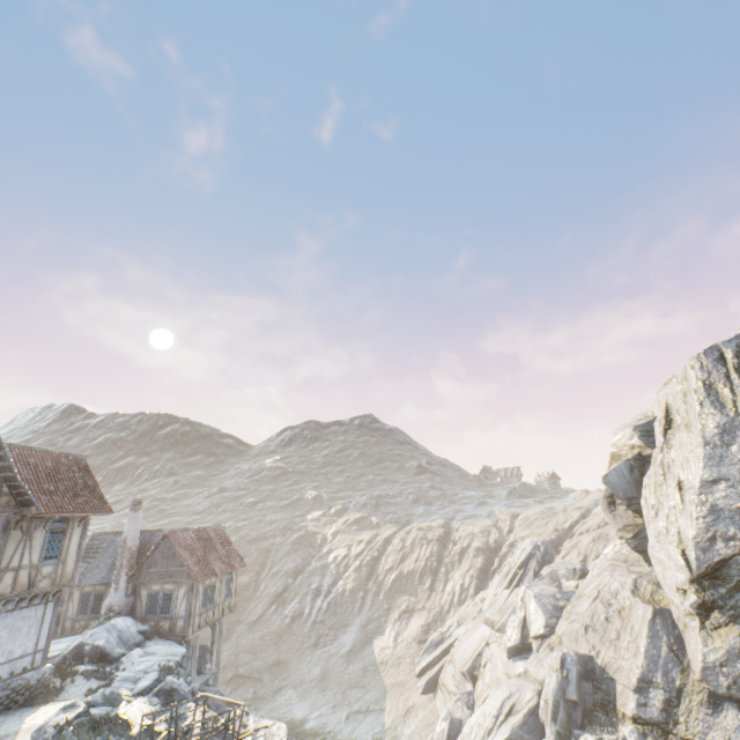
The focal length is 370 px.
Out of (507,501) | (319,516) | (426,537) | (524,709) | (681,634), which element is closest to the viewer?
(681,634)

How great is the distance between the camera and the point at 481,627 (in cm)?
3231

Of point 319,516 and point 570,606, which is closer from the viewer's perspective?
point 570,606

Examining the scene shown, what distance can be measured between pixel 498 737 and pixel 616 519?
620 inches

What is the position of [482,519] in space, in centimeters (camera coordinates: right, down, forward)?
(1920, 2551, 6303)

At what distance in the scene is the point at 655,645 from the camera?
728 inches

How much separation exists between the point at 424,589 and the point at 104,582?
35596 millimetres

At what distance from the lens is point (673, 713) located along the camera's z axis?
650 inches

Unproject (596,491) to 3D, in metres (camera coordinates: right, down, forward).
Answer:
(42.04, 22.69, 68.81)

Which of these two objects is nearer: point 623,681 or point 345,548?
point 623,681

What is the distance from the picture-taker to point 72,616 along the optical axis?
23938 millimetres

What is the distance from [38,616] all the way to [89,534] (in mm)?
61724

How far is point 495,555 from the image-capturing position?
50500 millimetres

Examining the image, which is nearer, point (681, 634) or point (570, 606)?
point (681, 634)

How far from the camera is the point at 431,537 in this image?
189 ft

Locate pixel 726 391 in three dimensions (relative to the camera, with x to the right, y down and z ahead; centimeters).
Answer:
(1562, 94, 1620)

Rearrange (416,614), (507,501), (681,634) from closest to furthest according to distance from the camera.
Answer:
(681,634) < (416,614) < (507,501)

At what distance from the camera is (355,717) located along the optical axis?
30234mm

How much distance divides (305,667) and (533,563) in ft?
82.1

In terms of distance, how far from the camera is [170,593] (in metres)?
23.3

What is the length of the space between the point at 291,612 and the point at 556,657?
33.5m

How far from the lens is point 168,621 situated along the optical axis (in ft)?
74.6

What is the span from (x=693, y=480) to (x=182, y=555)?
28200 mm
